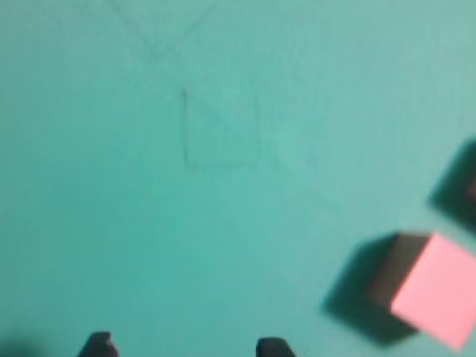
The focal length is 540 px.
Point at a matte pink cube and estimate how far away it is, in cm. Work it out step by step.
Position in the image: (433, 285)
Edge pixels: (410, 325), (457, 246)
Size in the image = sqrt((457 - 410)^2 + (325 - 246)^2) = 92 px
Physical size: about 3.3 cm
Distance from the camera = focal length * physical size / size in the image = 540 * 3.3 / 92 = 19.4 cm
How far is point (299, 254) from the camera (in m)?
0.224
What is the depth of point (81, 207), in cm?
21.9
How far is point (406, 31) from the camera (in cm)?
22.3
